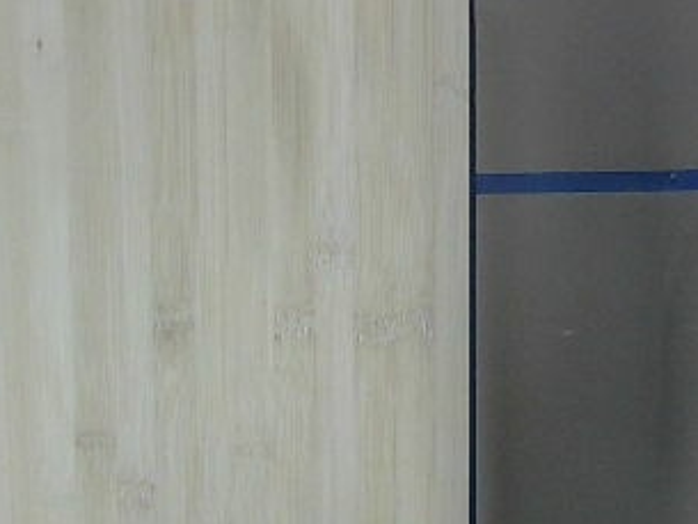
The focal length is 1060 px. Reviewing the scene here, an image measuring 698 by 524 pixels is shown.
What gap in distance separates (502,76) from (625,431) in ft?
0.616

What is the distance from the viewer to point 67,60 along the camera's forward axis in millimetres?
512

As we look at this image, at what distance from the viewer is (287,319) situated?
518 millimetres

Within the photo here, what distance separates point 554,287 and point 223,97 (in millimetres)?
185

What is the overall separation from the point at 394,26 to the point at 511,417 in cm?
20.1

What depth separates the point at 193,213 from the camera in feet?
1.692

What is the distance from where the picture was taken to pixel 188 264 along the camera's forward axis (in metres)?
0.518

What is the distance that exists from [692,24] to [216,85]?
0.230 metres

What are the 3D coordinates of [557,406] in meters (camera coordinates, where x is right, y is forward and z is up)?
(0.104, 0.526, -0.072)

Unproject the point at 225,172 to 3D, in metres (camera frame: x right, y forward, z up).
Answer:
(-0.058, 0.513, 0.043)

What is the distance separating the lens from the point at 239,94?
20.04 inches

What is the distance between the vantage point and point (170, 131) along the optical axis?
51.2 centimetres

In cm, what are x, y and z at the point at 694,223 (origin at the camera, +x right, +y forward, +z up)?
(17.1, 51.3, 1.9)

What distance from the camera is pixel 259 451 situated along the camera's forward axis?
1.725 ft

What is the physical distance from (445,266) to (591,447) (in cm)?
11.9

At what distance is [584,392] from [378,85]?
0.600 ft

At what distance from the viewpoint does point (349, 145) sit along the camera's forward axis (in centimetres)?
50.8

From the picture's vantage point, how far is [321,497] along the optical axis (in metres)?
0.527
